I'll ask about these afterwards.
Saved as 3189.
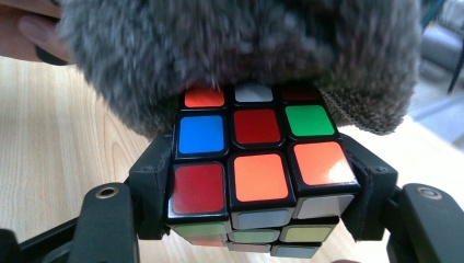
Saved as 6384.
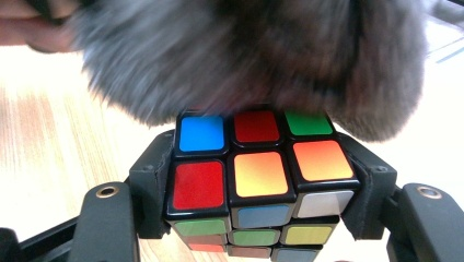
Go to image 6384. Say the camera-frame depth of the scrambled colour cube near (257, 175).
7.4 centimeters or so.
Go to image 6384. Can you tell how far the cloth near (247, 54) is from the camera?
Its depth is about 8.1 centimeters.
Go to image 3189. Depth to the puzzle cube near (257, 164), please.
Maybe 7.6 centimeters.
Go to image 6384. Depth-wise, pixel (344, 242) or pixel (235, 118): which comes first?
Pixel (235, 118), it seems.
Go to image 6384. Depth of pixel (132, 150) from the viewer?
The depth is 21.0 centimeters.
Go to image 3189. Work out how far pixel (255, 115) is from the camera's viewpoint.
8.6 centimeters or so.
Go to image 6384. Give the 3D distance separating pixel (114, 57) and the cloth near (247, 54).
My estimate is 4.7 centimeters.
